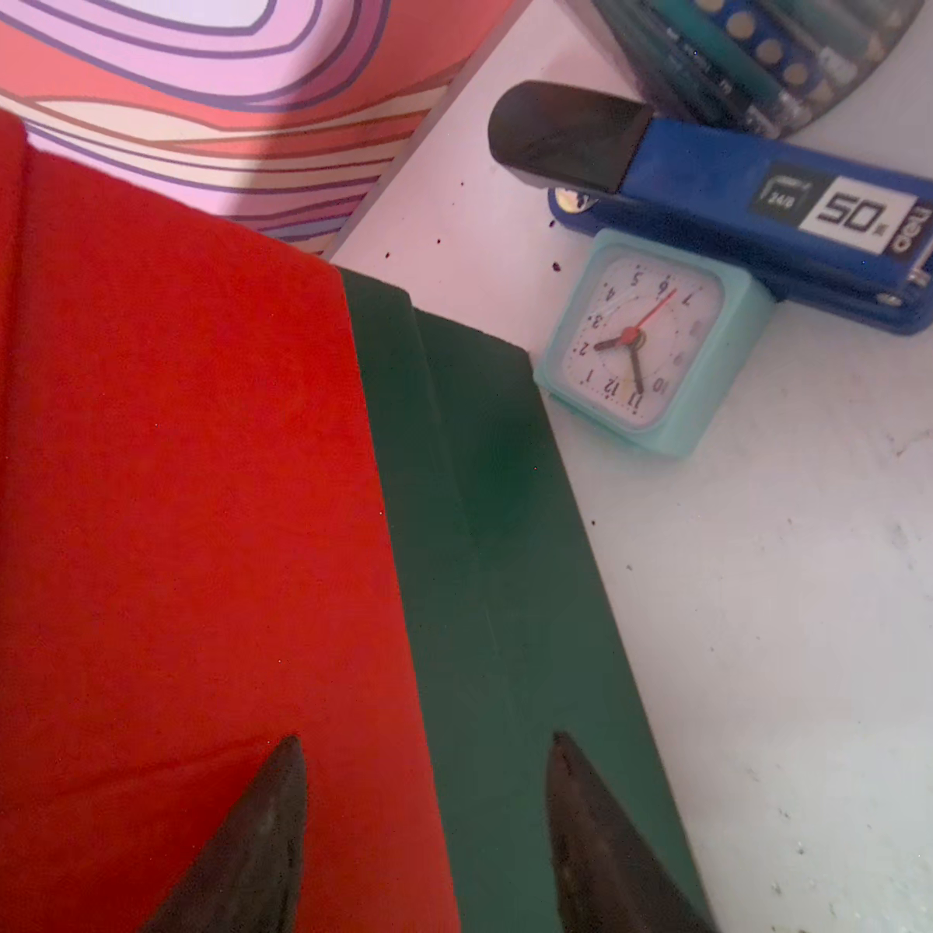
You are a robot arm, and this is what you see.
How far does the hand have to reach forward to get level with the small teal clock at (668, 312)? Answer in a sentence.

I'd say 0.12m.

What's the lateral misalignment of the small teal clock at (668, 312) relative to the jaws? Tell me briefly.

Just about 0.08m to the right.

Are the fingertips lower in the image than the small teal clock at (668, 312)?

Yes.

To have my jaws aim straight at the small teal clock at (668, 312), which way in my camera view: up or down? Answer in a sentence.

Move the hand up.

